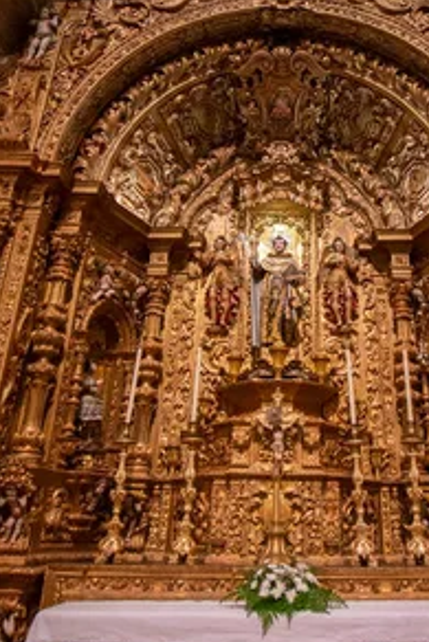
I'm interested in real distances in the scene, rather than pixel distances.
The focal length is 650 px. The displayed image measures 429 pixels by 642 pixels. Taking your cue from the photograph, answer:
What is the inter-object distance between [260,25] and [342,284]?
2806mm

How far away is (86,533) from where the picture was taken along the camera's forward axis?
5995 millimetres

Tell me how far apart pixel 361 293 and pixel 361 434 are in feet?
4.55

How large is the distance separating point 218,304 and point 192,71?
2.40m

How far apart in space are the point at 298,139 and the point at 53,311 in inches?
128

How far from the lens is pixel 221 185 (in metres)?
7.10

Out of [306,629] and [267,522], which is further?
[267,522]

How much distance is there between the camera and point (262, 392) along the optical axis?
621cm

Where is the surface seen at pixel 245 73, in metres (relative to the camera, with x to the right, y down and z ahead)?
(0.31, -2.62, 6.55)

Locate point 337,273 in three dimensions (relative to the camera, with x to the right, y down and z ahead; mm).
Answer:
(1256, -485, 6569)

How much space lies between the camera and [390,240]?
6.43 metres

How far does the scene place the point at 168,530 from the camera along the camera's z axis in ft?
20.2

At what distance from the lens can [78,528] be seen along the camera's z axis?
5913 millimetres

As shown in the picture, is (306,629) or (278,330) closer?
(306,629)

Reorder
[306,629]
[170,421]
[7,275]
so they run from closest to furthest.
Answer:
[306,629] → [7,275] → [170,421]

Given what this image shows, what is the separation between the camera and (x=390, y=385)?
6.29m

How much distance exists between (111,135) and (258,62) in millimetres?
1736

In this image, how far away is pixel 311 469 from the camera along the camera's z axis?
6.08m

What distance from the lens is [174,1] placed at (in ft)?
20.1

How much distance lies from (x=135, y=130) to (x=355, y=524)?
410 cm

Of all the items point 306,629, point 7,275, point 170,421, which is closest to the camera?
point 306,629

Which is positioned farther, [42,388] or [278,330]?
[278,330]

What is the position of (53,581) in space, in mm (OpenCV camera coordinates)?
(-1035, 1669, 4921)
